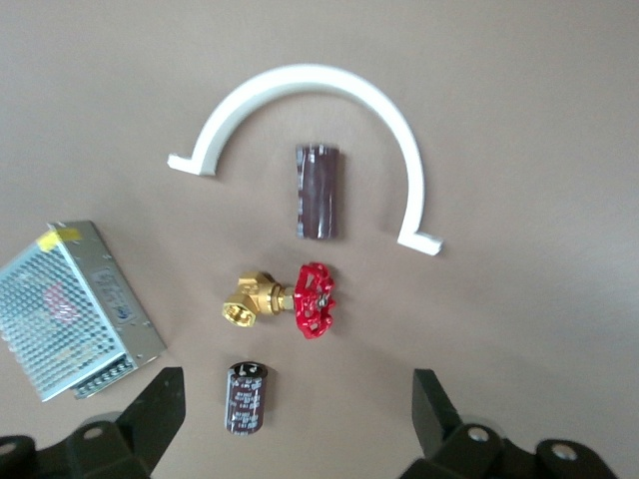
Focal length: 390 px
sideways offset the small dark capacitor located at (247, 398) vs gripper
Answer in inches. The left/right displacement of the small dark capacitor located at (247, 398) relative to the tool tip is 1.8 inches left.
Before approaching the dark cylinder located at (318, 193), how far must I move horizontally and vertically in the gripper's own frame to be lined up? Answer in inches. In the gripper frame, pointing the fingers straight at the dark cylinder located at (318, 193) calls for a shift of 0.3 inches right and 3.4 inches up.
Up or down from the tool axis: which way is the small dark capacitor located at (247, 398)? For pointing at the small dark capacitor located at (247, 398), the required vertical shift in the gripper's own frame is down.
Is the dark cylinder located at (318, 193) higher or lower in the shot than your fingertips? In the shot, the dark cylinder located at (318, 193) appears higher than the fingertips.
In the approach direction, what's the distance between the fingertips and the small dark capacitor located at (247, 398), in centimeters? The fingertips would draw level with the small dark capacitor located at (247, 398) after a forward move of 11.9 centimeters.
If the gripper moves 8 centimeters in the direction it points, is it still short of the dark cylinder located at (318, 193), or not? Yes.
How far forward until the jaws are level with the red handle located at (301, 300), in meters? Measured along the approach axis, the fingertips are short of the red handle located at (301, 300) by 0.081 meters.
